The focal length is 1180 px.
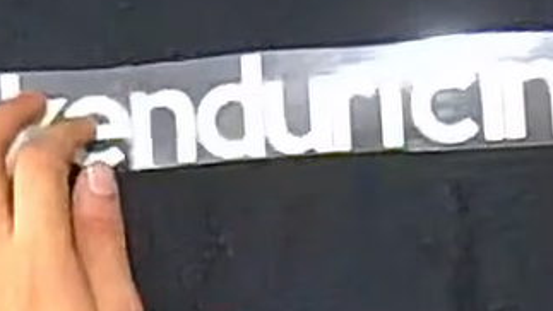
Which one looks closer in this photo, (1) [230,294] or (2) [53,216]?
(2) [53,216]

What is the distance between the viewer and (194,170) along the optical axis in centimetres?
50.9

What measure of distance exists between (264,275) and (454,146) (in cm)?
9.9

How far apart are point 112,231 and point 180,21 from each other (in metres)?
0.107

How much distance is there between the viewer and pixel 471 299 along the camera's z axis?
499mm

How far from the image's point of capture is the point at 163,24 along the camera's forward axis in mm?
538

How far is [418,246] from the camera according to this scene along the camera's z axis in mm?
502

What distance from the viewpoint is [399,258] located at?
50.4 centimetres

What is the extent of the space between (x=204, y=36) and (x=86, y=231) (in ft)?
0.362

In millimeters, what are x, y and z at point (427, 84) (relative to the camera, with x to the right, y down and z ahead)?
(64, -30, 502)

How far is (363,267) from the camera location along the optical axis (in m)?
0.505

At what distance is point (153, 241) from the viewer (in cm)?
51.5

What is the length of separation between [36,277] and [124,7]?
143 mm

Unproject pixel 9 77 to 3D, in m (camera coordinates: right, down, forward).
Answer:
(-0.119, -0.035, 0.520)

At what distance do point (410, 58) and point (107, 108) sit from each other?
133 millimetres

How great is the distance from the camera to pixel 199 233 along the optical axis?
514mm

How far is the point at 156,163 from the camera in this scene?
1.670 ft

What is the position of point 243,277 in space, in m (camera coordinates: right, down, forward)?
(-0.014, 0.053, 0.514)

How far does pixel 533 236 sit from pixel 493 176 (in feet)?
0.099
